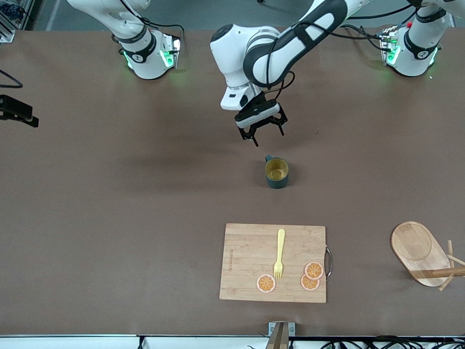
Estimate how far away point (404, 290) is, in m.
0.994
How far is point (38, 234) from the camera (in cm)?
107.7
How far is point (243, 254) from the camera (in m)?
1.028
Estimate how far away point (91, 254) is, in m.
1.053
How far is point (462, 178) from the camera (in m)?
1.123
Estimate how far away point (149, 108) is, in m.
1.244
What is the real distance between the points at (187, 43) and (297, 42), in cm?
84.6
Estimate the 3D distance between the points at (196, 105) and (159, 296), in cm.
69.6
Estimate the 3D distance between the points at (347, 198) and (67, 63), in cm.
126.5
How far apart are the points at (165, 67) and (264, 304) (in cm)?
98.2
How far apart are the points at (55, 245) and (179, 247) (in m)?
0.416
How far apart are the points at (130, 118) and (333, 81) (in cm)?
80.9
